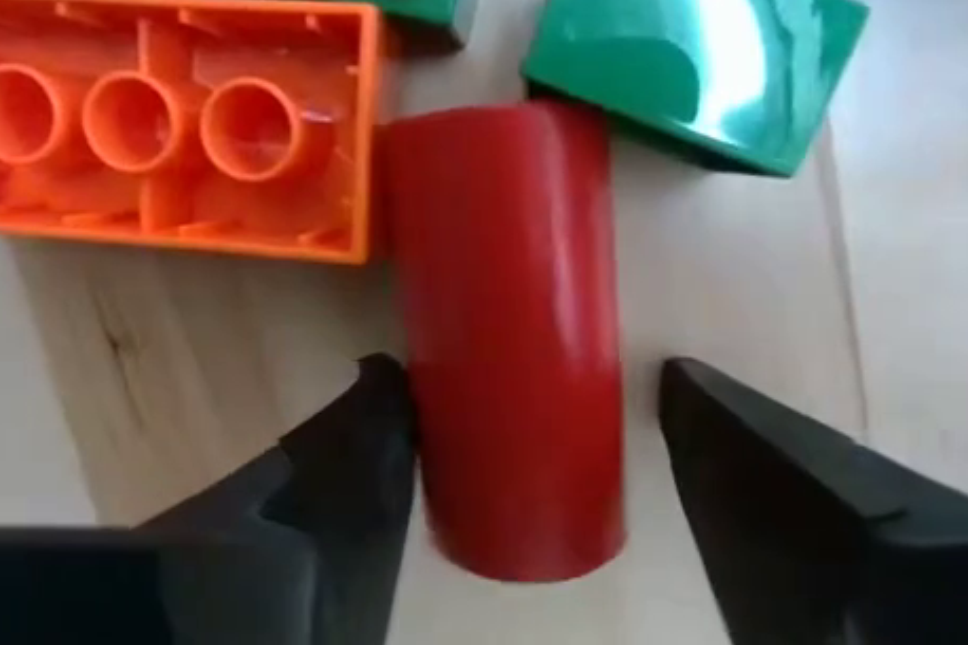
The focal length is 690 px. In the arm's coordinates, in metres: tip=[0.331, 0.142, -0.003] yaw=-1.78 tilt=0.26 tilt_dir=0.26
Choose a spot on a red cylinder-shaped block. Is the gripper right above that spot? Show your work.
Red cylinder-shaped block: at (506, 337)
Going straight down, the gripper lands at: (545, 391)
Error right in the image ≈ -0.004 m
Error up in the image ≈ 0.014 m
Image right, in the arm's axes = (cos(yaw), sin(yaw)) = (cos(-1.78), sin(-1.78)) = (-0.208, -0.978)
Image up, in the arm's axes = (-sin(yaw), cos(yaw)) = (0.978, -0.208)
Move = error right × image right + error up × image up = -0.004 × (-0.208, -0.978) + 0.014 × (0.978, -0.208) = (0.015, 0.001) m
Target = tip + move = (0.331, 0.142) + (0.015, 0.001) = (0.346, 0.143) m
Length of the move = √(0.015² + 0.001²) = 0.015 m
Lined up (within 0.02 m)? 0.015 < 0.02, so yes
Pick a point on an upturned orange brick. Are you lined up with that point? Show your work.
Upturned orange brick: at (129, 117)
Going straight down, the gripper lands at: (545, 391)
Error right in the image ≈ -0.055 m
Error up in the image ≈ 0.042 m
Image right, in the arm's axes = (cos(yaw), sin(yaw)) = (cos(-1.78), sin(-1.78)) = (-0.208, -0.978)
Image up, in the arm's axes = (-sin(yaw), cos(yaw)) = (0.978, -0.208)
Move = error right × image right + error up × image up = -0.055 × (-0.208, -0.978) + 0.042 × (0.978, -0.208) = (0.053, 0.045) m
Target = tip + move = (0.331, 0.142) + (0.053, 0.045) = (0.384, 0.187) m
Length of the move = √(0.053² + 0.045²) = 0.070 m
Lined up (within 0.02 m)? 0.070 ≥ 0.02, so no
